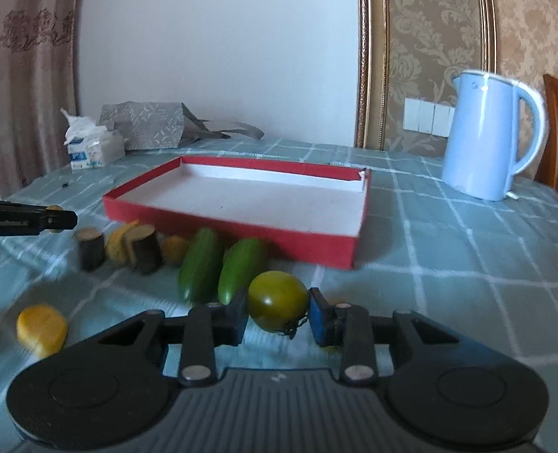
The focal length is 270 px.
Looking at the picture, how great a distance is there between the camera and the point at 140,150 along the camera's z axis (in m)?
0.660

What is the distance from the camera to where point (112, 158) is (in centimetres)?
57.6

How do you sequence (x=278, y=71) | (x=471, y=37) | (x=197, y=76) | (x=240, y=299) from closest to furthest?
(x=240, y=299) → (x=471, y=37) → (x=278, y=71) → (x=197, y=76)

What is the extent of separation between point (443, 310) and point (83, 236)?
0.337 metres

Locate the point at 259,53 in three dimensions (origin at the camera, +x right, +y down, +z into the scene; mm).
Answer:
(-62, -546, 754)

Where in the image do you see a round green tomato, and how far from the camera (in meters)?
(277, 300), 0.125 meters

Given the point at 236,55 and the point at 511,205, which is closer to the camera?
the point at 511,205

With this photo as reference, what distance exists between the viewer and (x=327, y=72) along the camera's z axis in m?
0.735

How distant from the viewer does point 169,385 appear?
0.050 meters

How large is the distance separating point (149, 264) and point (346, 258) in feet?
0.575

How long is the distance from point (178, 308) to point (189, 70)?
2.976 ft

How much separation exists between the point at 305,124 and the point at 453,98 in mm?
461

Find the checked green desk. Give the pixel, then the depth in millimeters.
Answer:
(454, 250), 266 millimeters

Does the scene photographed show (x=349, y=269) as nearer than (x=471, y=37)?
Yes

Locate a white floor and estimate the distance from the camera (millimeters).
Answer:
(243, 197), 374 millimeters

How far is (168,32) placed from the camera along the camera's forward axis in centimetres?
76.8

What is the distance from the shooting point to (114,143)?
0.575 meters

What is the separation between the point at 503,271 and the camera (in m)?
0.225

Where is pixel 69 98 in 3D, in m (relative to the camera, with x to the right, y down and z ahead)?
(-0.986, -0.601, 0.924)

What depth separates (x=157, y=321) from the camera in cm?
8.0
